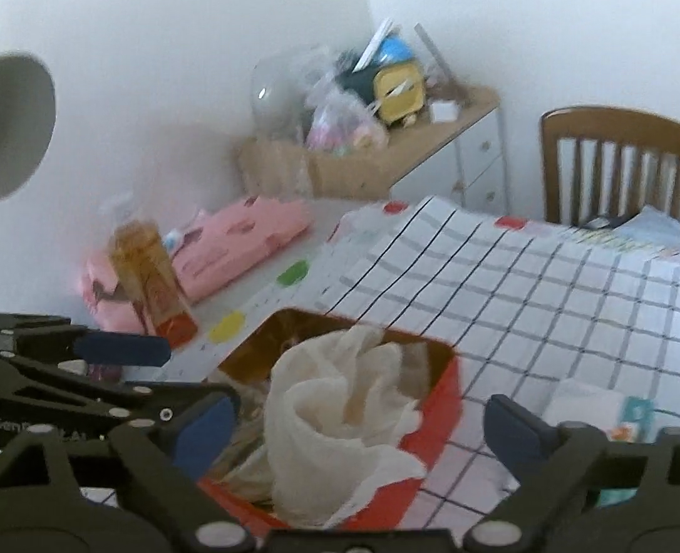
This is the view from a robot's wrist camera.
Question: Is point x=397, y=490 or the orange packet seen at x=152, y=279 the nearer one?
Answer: point x=397, y=490

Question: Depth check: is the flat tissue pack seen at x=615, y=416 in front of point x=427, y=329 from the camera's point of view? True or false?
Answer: true

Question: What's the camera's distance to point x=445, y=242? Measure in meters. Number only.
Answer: 0.586

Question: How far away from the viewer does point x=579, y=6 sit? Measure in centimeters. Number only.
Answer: 86.8

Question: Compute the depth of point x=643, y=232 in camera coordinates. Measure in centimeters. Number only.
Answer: 82.3

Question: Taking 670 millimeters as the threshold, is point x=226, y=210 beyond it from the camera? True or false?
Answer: true

